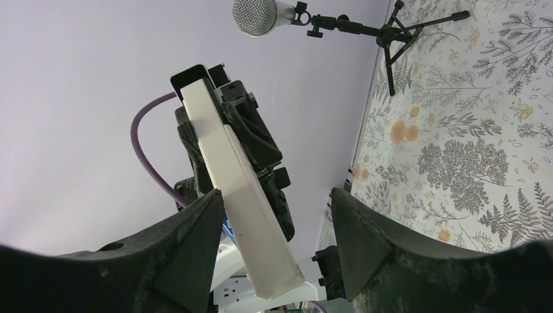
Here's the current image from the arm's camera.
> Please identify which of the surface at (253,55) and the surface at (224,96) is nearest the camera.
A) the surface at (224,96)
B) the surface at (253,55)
A
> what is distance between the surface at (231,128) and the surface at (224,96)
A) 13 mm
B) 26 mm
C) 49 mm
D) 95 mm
D
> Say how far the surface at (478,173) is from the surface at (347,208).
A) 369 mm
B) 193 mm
A
